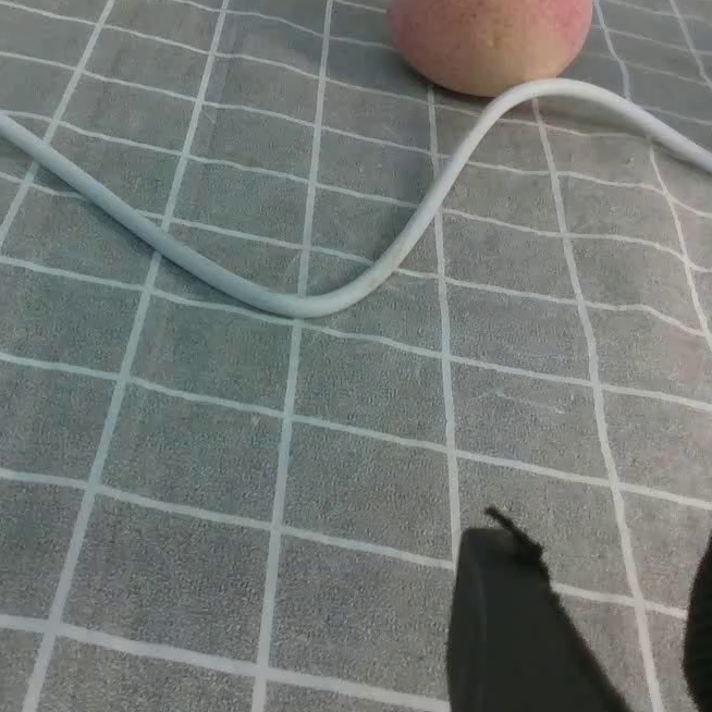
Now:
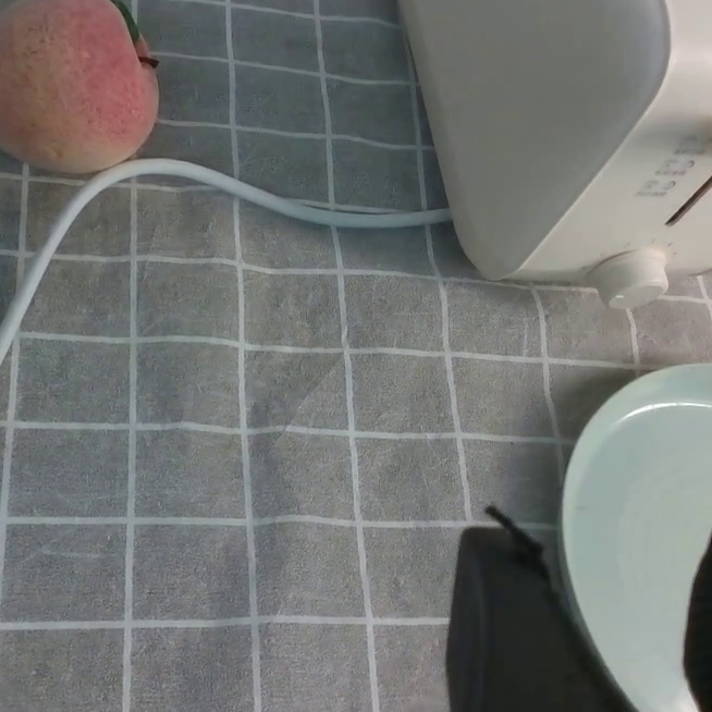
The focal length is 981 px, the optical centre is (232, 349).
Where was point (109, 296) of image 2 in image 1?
[531, 198]
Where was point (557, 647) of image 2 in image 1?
on the gripper
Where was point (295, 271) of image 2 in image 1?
out of view
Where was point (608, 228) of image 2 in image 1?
out of view
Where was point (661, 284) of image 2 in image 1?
out of view
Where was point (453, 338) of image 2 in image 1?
out of view
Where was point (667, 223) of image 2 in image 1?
out of view
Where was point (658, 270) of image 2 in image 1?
out of view
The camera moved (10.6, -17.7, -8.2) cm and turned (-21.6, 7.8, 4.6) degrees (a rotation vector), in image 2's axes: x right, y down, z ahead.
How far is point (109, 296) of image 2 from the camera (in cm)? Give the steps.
In image 1: (531, 198)
Lens distortion: small
With the camera's turn undone = (531, 198) rotated by (21.6, -7.8, -4.6) degrees = (391, -235)
Shift in y = -235 - 296 = -531 px
Pixels from centre = -235 - 349 = -584 px
Depth = (focal length * move down - pixels from centre * move ahead) / shift = (981 * (-17.7) - (-584) * (-8.2)) / (-531) = (-17363.7 - 4788.8) / (-531) = -22152.5 / (-531) = 41.7 cm
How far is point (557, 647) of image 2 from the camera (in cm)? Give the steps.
In image 1: it moves with the camera, so can't triangulate
Estimated depth ≈ 8.5 cm
